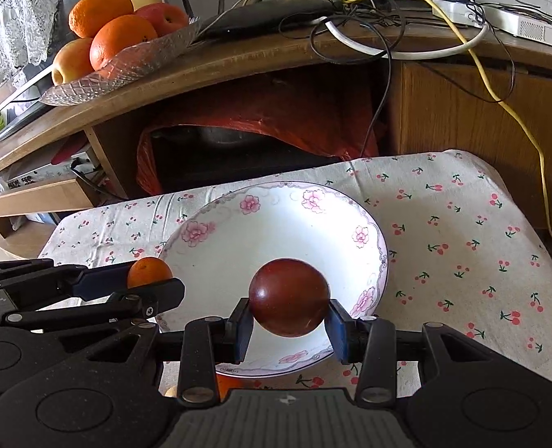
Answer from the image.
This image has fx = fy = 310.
- distance between the spot at <300, 299> and the spot at <357, 204> (cm): 13.4
- distance between the spot at <44, 236> and the spot at <341, 182> (cm): 76.5
- distance between the spot at <214, 54> and the spot at <376, 215> (cm): 24.6
- lens-to-spot at <214, 54> distance (cm): 29.8
